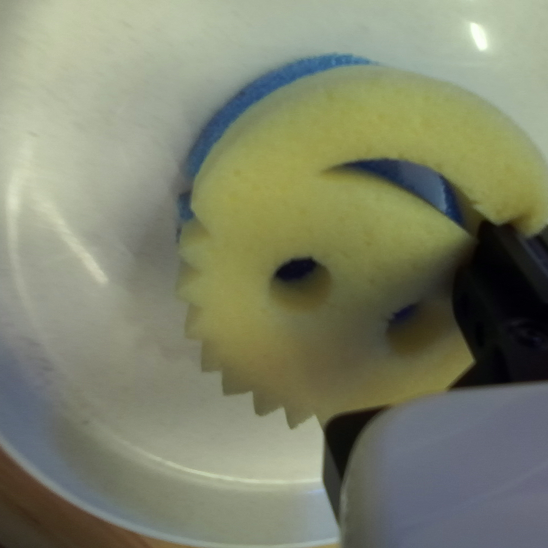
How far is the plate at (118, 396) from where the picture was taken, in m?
Roughly 0.186 m.

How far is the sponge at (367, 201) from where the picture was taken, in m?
Roughly 0.138 m.

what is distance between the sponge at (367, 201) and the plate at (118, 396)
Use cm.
Roughly 10.5 cm.

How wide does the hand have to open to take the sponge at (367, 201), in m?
Roughly 0.073 m.

